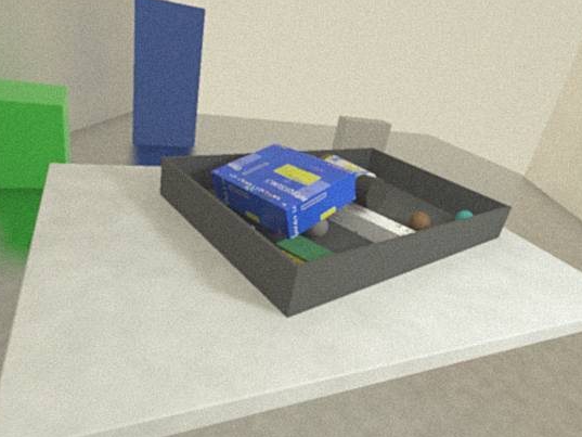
Am I right that the box at (284, 188) is closer to the camera than the point at (313, 431), or not? True or false? true
What's the depth to the point at (309, 249)? about 62.3 cm
From the camera's point of view, is the point at (406, 257) or the point at (349, 152) farther away? the point at (349, 152)
how far is the point at (349, 152) from the box at (284, 188) in real life about 44.4 cm
